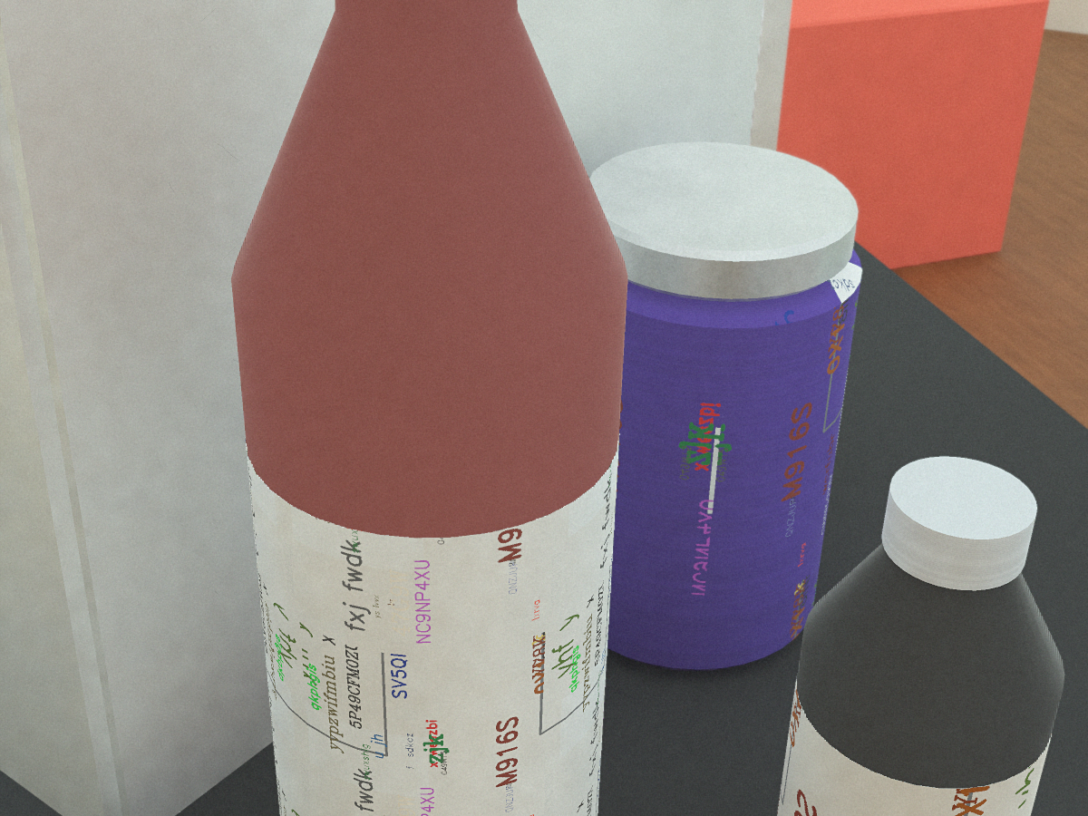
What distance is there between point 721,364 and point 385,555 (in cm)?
15.4

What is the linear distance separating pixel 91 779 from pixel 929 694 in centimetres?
21.7

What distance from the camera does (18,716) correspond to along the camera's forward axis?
0.420 meters

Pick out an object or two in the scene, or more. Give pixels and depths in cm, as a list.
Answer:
- bottle (928, 661): 32.6 cm

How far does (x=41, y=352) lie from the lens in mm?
342

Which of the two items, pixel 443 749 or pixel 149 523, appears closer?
pixel 443 749

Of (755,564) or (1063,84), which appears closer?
(755,564)

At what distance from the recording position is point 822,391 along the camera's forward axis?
44.0cm

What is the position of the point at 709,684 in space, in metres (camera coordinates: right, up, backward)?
(0.051, -0.085, -0.480)

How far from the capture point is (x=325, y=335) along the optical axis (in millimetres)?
274

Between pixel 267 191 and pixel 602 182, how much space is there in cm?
17.1

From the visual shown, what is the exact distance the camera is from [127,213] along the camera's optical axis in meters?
0.343

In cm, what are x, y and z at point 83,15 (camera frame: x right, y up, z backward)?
(-9.3, 7.9, -31.7)

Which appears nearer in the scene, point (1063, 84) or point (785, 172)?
point (785, 172)

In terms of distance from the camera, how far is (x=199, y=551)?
401 mm

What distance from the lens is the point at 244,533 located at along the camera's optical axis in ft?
1.354

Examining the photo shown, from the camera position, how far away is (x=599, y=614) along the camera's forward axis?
33.0 centimetres

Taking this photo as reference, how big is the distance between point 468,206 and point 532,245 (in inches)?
0.55
